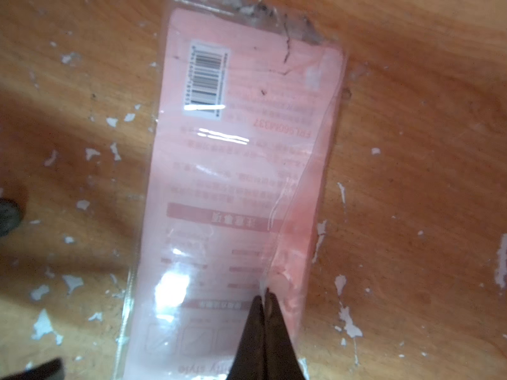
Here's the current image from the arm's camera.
The pink pouch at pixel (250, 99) is located 89 mm from the end effector's fingertips.
